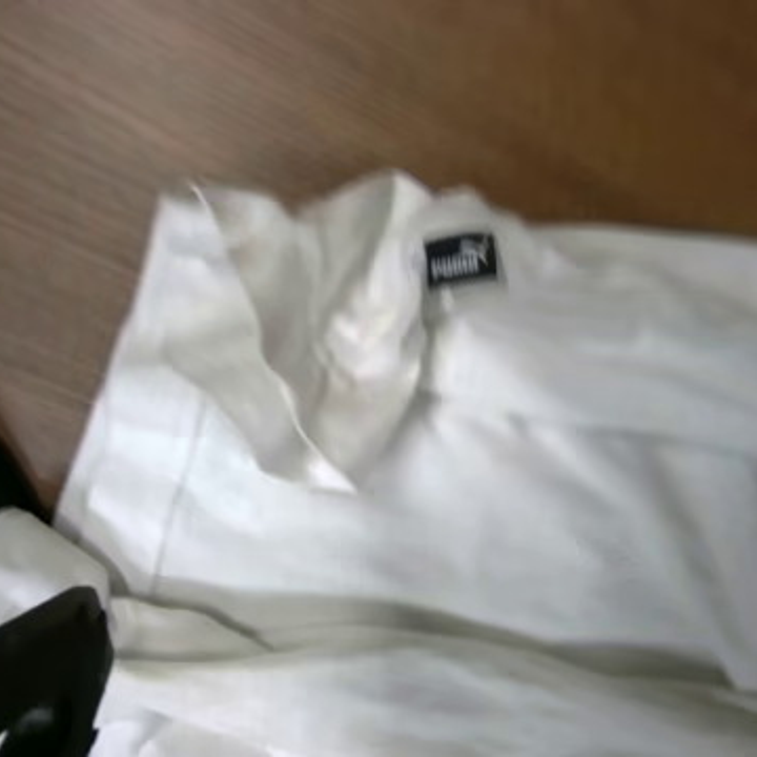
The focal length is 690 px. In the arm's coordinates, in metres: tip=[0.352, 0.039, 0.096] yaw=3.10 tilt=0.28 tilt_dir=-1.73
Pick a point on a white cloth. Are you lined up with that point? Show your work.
White cloth: at (448, 507)
Spot straight below the gripper: (426, 423)
Error right in the image ≈ 0.007 m
Error up in the image ≈ -0.028 m
Image right, in the arm's axes = (cos(yaw), sin(yaw)) = (cos(3.10), sin(3.10)) = (-0.999, 0.042)
Image up, in the arm's axes = (-sin(yaw), cos(yaw)) = (-0.042, -0.999)
Move = error right × image right + error up × image up = 0.007 × (-0.999, 0.042) + (-0.028) × (-0.042, -0.999) = (-0.006, 0.028) m
New position = tip + move = (0.352, 0.039) + (-0.006, 0.028) = (0.346, 0.067) m
Length of the move = √((-0.006)² + 0.028²) = 0.029 m
Lined up (within 0.02 m)? 0.029 ≥ 0.02, so no
